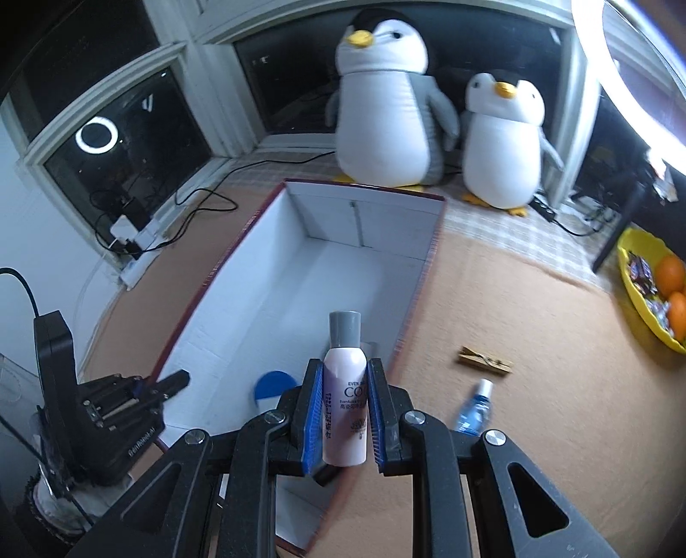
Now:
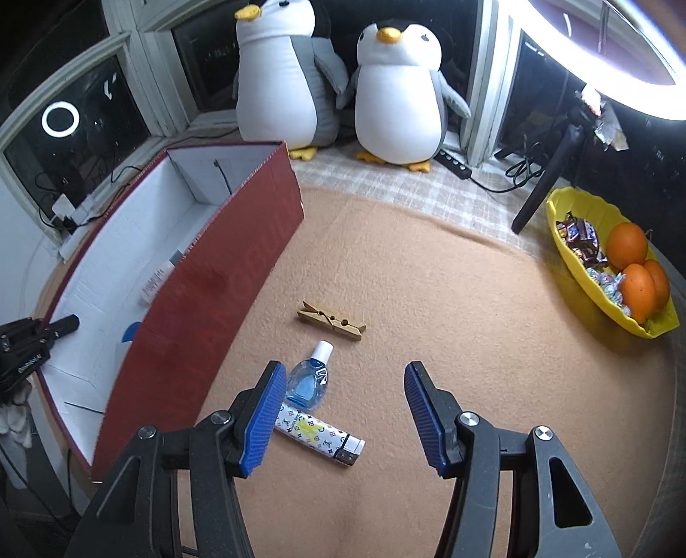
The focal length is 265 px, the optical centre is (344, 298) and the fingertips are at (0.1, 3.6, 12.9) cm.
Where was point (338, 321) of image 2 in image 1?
[493, 361]
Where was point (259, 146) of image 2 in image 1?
[416, 196]
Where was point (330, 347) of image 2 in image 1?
[490, 383]
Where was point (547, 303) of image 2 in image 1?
[619, 332]
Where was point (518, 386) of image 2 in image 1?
[604, 399]
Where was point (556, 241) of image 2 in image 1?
[624, 279]
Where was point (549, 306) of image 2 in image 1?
[620, 335]
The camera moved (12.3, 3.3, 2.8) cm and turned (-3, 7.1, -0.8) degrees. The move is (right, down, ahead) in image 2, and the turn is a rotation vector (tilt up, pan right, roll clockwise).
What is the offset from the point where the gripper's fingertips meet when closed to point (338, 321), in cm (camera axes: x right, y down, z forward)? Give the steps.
Same point in image 1: (493, 361)
Lens distortion: too large to triangulate
Estimated depth: about 21.9 cm
Right of the camera = (x - centre x) * depth / focal length = (338 - 344) * 21.9 / 265 = -0.5 cm
Down from the camera = (y - centre y) * depth / focal length = (321 - 298) * 21.9 / 265 = 1.9 cm
From the fingertips = (right, down, depth) - fingertips = (-0.5, 1.9, 21.9) - (0.1, 3.6, 12.9) = (-0.6, -1.7, 9.0) cm
Between the fingers? no
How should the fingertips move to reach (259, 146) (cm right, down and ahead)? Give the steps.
Same point in image 1: (416, 196)
Lens distortion: too large to triangulate
Estimated depth: about 21.0 cm
Right of the camera: about -8.0 cm
Down from the camera: about -14.3 cm
From the fingertips = (right, down, depth) - fingertips = (-8.0, -14.3, 21.0) - (0.1, 3.6, 12.9) = (-8.1, -17.9, 8.1) cm
Between the fingers? no
